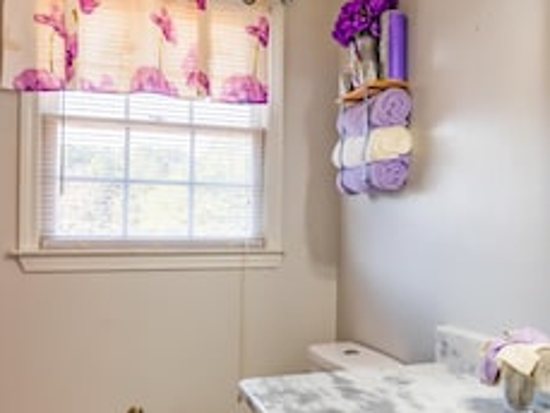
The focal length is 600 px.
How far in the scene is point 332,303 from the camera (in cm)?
251

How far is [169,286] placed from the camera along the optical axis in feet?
7.68

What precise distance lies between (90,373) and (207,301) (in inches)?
19.2

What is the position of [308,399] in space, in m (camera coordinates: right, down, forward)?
(0.08, 0.41, 1.25)

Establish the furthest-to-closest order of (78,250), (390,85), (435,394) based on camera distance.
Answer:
1. (78,250)
2. (390,85)
3. (435,394)

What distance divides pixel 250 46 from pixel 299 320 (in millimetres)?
1106

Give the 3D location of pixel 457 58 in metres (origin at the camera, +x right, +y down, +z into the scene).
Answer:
(0.53, -0.42, 1.68)

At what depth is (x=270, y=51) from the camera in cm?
246

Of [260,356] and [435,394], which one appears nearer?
[435,394]

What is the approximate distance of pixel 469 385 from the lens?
4.48ft

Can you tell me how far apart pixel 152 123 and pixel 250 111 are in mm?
385

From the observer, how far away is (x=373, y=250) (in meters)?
2.18

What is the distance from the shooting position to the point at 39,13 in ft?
7.32

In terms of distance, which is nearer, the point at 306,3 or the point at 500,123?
the point at 500,123

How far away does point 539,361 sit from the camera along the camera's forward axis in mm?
1104

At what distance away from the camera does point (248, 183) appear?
246 cm

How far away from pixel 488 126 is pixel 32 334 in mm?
1696

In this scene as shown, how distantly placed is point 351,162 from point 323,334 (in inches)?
31.7

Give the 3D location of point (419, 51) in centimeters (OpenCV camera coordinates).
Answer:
(47, -48, 189)

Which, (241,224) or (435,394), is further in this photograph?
(241,224)

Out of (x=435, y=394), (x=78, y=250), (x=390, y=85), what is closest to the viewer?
(x=435, y=394)

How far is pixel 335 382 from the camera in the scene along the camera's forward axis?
135 cm

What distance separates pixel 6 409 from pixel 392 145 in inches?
63.3
